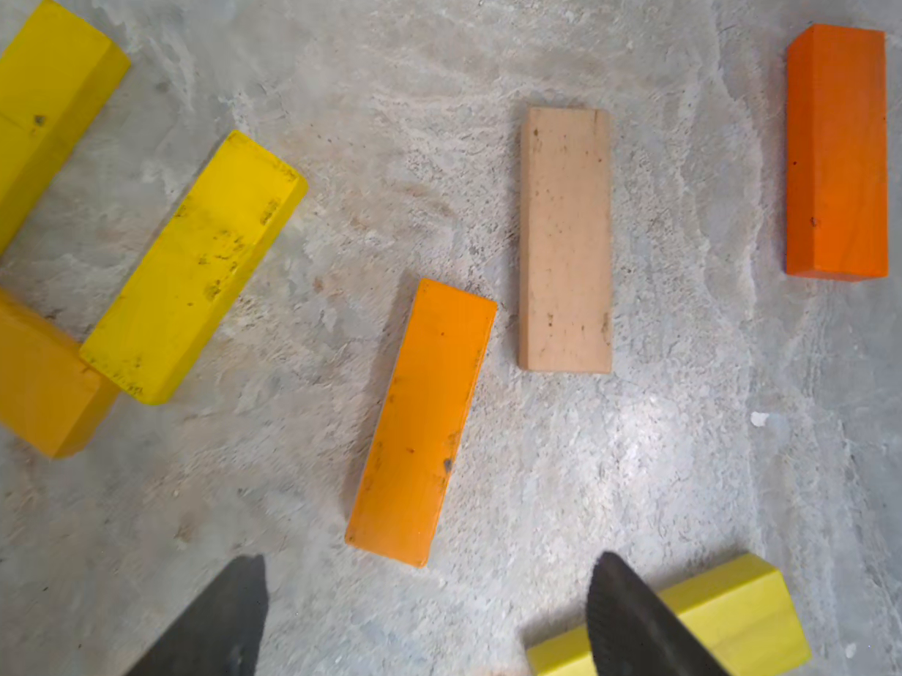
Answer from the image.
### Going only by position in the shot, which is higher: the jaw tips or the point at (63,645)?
the jaw tips

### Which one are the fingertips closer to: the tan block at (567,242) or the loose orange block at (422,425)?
the loose orange block

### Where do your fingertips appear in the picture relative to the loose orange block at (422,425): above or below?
below

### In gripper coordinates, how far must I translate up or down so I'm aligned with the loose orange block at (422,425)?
23 mm down

